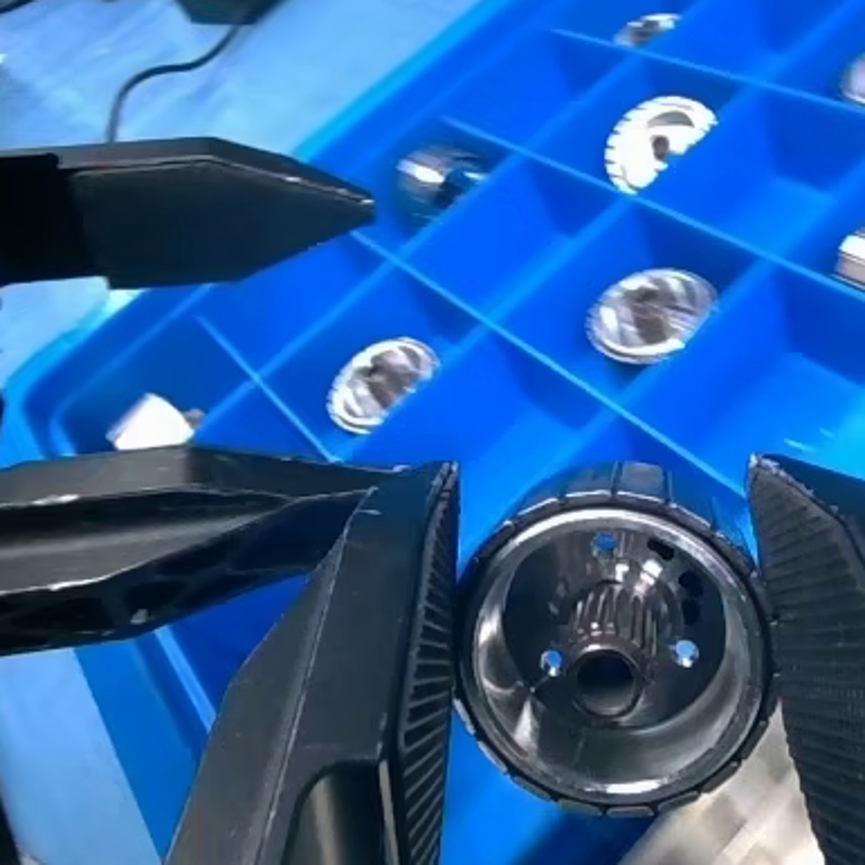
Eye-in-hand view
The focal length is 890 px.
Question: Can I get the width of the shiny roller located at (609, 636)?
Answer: about 35 mm

